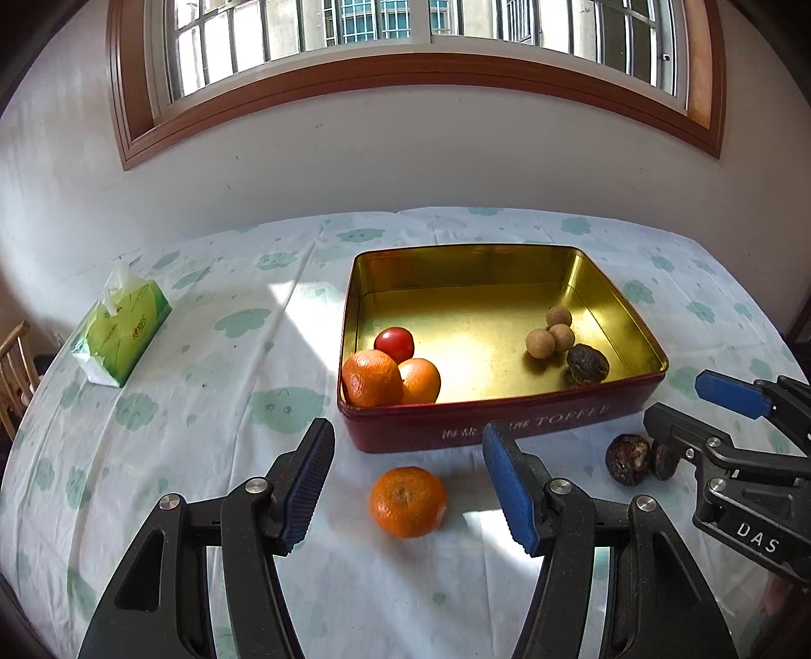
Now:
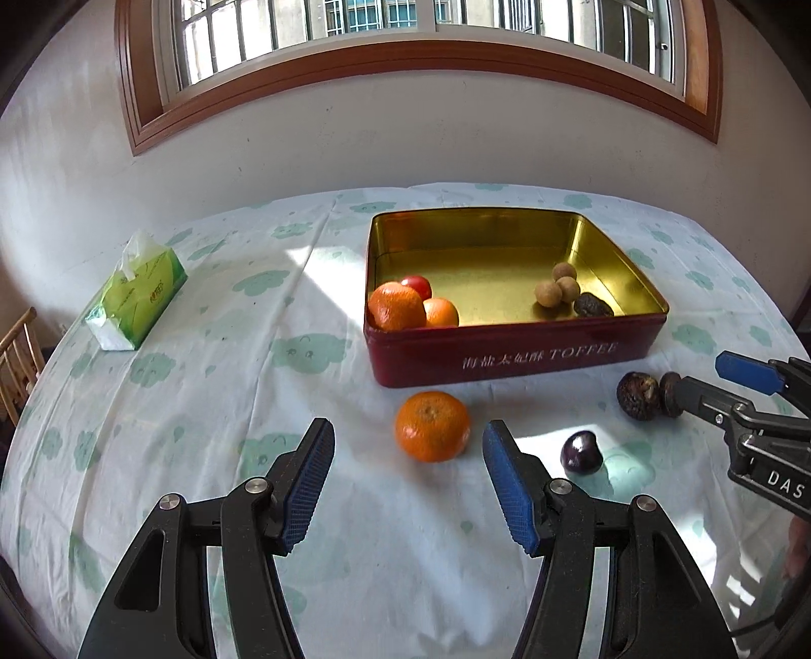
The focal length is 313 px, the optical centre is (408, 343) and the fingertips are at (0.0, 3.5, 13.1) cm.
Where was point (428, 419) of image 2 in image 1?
[401, 501]
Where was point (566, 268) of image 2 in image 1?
[560, 313]
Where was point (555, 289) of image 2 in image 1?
[548, 340]
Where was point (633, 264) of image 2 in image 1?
[631, 307]
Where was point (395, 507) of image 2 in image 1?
[370, 577]
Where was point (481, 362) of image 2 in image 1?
[462, 432]
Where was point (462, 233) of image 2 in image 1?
[452, 271]
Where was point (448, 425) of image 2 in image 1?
[422, 507]
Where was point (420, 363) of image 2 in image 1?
[397, 434]
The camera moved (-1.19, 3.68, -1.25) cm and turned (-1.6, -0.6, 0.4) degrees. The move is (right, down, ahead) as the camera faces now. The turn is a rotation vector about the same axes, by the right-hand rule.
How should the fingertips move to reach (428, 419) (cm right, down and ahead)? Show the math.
Match in image 1: (401, 501)
Lens distortion: too large to triangulate
Depth by eye ≈ 15.9 cm
Right of the camera ≈ 1.1 cm
Down from the camera ≈ 4.0 cm
From the fingertips = (right, down, depth) − fingertips = (1.1, 4.0, 15.9) − (0.0, 3.5, 13.1) = (1.1, 0.5, 2.8) cm
Between the fingers? no
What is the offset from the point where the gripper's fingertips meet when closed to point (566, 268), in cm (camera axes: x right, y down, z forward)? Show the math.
Match in image 1: (560, 313)
Lens distortion: too large to triangulate
Depth by eye ≈ 26.3 cm
Right of the camera ≈ 15.0 cm
Down from the camera ≈ -7.1 cm
From the fingertips = (right, down, depth) − fingertips = (15.0, -7.1, 26.3) − (0.0, 3.5, 13.1) = (15.0, -10.6, 13.2) cm
Between the fingers? no
